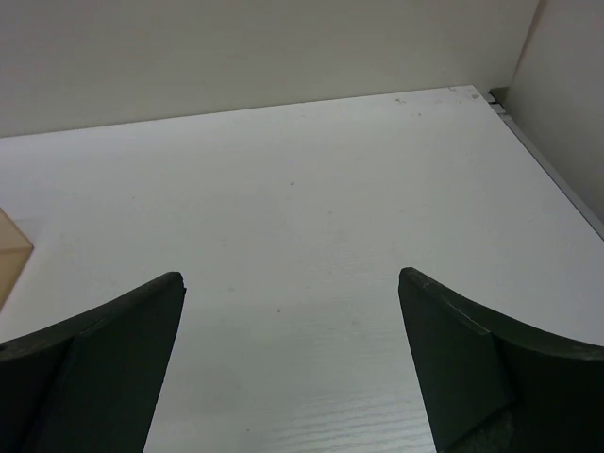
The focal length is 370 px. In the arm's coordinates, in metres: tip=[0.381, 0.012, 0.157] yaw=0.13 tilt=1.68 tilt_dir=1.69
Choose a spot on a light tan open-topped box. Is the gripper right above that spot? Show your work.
Light tan open-topped box: at (15, 245)
Where the gripper would land: (315, 408)
Error right in the picture ~ -0.282 m
Error up in the picture ~ 0.150 m
Picture right, in the arm's axes = (cos(yaw), sin(yaw)) = (cos(0.13), sin(0.13)) = (0.992, 0.130)
Picture up, in the arm's axes = (-sin(yaw), cos(yaw)) = (-0.130, 0.992)
Move = error right * picture right + error up * picture up = -0.282 * (0.992, 0.130) + 0.150 * (-0.130, 0.992) = (-0.299, 0.112) m
Target = tip + move = (0.381, 0.012) + (-0.299, 0.112) = (0.082, 0.124) m
Length of the move = sqrt((-0.299)**2 + 0.112**2) = 0.319 m
Lined up (within 0.02 m)? 0.319 >= 0.02, so no
